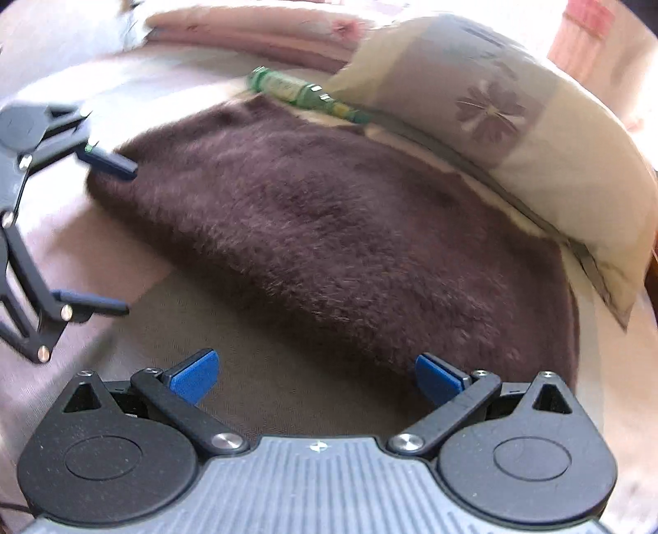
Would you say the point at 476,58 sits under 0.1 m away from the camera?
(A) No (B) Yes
A
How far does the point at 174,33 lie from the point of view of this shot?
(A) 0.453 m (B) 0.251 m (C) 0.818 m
C
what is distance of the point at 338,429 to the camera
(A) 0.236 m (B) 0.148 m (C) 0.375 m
B
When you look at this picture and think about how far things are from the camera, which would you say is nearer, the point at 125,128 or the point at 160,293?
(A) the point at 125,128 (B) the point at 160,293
B
